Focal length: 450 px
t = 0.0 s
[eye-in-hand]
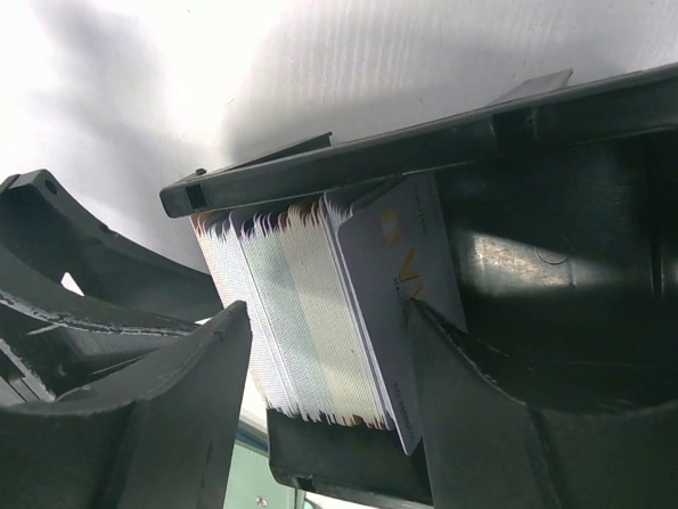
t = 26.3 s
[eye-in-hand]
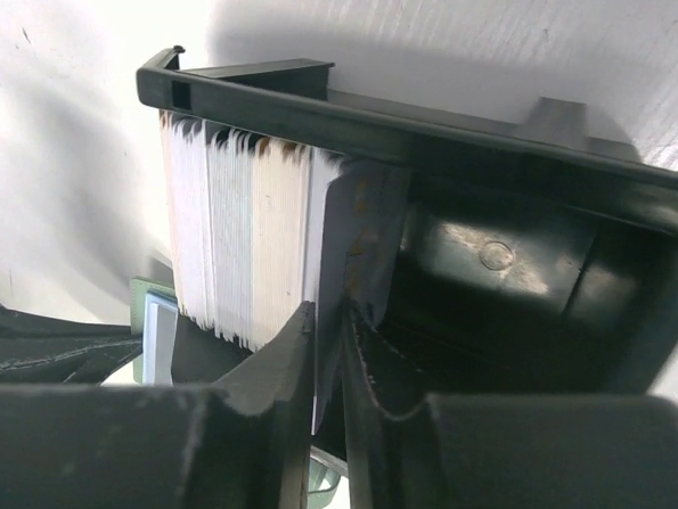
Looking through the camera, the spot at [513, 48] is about 5.6 inches away.
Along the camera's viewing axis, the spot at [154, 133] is 9.3 inches out.
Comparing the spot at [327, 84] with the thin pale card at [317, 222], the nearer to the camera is the thin pale card at [317, 222].
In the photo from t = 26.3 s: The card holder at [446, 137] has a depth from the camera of 3.3 inches.
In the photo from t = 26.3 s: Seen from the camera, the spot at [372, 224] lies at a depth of 5.5 inches.
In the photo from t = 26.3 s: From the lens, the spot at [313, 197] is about 4.4 inches away.
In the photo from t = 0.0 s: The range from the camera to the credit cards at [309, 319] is 6.5 inches.
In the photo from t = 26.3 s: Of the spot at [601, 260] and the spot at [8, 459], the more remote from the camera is the spot at [601, 260].
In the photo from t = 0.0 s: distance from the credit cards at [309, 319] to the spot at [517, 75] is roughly 4.5 inches
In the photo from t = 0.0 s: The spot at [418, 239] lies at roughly 6.5 inches from the camera.
